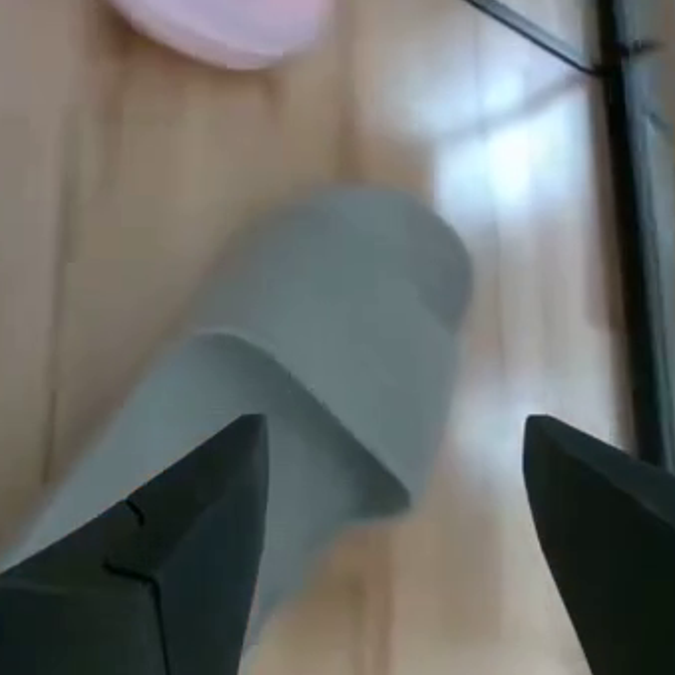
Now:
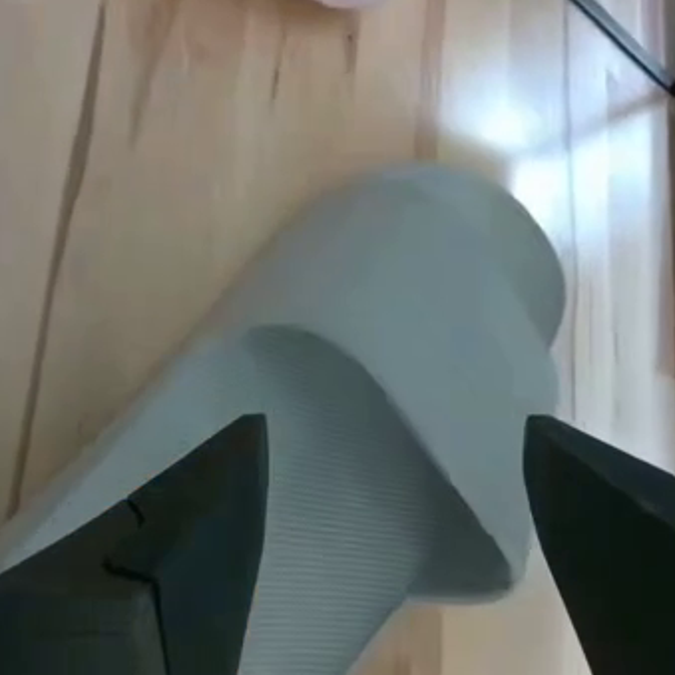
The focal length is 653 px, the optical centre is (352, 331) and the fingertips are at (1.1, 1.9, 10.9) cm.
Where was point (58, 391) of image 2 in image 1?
[72, 383]
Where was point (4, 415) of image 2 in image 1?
[31, 405]
